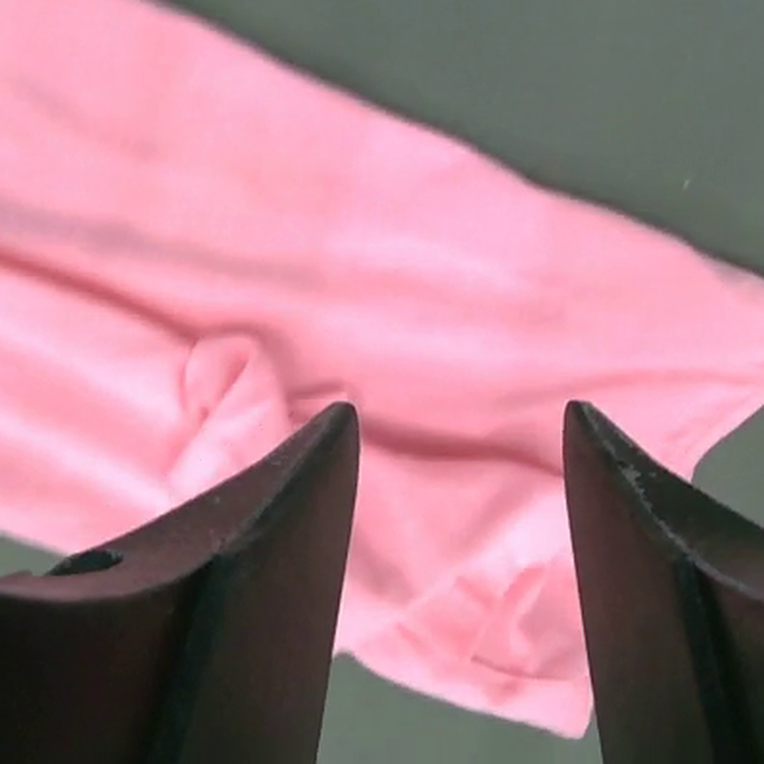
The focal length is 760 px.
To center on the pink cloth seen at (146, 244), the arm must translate left.
